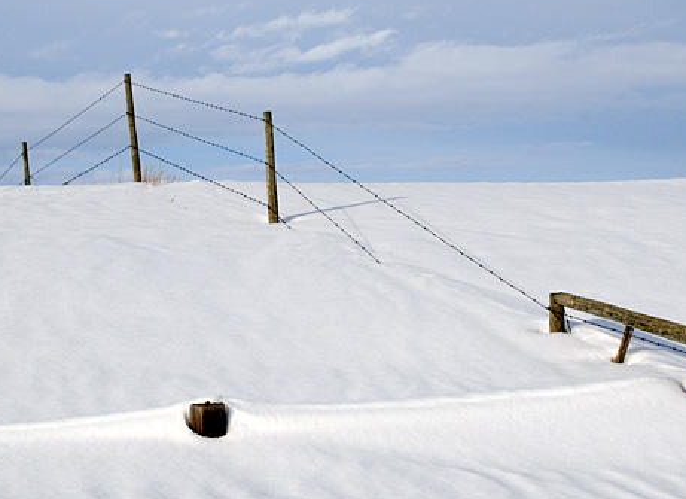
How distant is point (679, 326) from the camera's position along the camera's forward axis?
23.0ft

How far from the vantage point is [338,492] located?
5.39 meters

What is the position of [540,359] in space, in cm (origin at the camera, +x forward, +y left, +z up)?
(792, -170, -95)

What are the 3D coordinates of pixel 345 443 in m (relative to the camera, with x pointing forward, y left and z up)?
(6.20, -0.02, -1.33)

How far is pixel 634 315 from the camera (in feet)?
24.5

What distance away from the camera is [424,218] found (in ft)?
43.9

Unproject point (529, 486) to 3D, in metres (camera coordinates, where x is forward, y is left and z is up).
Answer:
(5.64, -1.15, -1.46)

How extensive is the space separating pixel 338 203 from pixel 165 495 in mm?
9160

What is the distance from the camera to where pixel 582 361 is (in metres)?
7.94

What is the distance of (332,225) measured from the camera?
12261 mm

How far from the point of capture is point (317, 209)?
1336 centimetres

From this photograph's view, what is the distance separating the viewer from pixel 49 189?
14.7 m

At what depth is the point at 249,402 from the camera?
6411 mm
